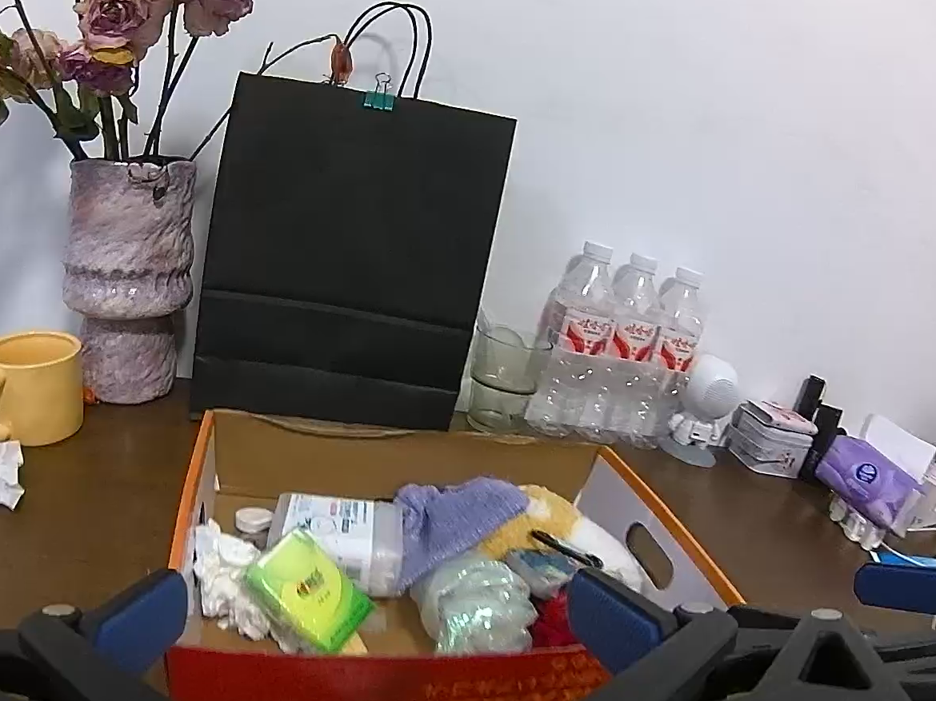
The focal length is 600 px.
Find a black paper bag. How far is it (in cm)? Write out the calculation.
Location: (349, 260)
Edge pixels: (207, 240), (483, 288)
Size in the image = √((483 − 207)² + (288 − 240)²) = 280 px
True size ≈ 25.4 cm
Depth = focal length × true size / size in the image = 600 × 25.4 / 280 = 54.4 cm
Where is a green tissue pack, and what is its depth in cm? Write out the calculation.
Location: (307, 593)
Edge pixels: (269, 551), (348, 639)
Size in the image = √((348 − 269)² + (639 − 551)²) = 118 px
True size ≈ 6.5 cm
Depth = focal length × true size / size in the image = 600 × 6.5 / 118 = 33.1 cm
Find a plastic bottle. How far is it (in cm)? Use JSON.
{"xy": [351, 531], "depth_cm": 37.3}
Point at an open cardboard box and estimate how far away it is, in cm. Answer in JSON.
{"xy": [661, 507], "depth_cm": 41.2}
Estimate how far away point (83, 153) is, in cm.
46.4
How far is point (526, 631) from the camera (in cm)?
32.9
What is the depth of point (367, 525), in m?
0.38
